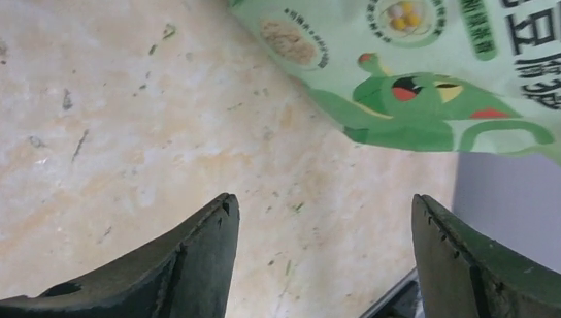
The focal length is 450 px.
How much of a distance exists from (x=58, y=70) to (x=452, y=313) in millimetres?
218

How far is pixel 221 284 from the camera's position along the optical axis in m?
0.13

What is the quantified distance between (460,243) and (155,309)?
6.5 cm

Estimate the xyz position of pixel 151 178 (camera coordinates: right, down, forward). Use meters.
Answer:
(-0.080, 0.012, 0.289)

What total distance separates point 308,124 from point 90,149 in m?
0.19

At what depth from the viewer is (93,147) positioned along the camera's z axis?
0.26 meters

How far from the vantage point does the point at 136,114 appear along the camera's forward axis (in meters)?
0.27

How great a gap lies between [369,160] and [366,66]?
236 millimetres

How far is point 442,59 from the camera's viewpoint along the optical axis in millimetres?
240

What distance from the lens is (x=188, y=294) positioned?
0.10 metres

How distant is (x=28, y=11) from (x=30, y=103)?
0.142ft

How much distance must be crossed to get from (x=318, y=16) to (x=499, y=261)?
0.626ft

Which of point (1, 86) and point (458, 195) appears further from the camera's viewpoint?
point (458, 195)

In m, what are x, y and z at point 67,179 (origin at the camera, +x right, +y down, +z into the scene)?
(-0.113, 0.011, 0.250)

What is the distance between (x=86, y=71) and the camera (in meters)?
0.24

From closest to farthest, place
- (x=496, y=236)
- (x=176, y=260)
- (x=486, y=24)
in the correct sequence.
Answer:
(x=176, y=260)
(x=486, y=24)
(x=496, y=236)

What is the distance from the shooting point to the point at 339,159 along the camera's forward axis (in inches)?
17.56

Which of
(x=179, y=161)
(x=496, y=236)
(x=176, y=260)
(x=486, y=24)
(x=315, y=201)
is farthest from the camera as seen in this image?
(x=496, y=236)

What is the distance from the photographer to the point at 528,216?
2.408 feet

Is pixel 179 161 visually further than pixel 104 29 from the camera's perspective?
Yes

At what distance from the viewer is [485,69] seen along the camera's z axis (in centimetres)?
23.6

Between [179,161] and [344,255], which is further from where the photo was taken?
[344,255]

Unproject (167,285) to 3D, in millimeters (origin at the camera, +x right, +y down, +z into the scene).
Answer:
(-21, 24, 86)
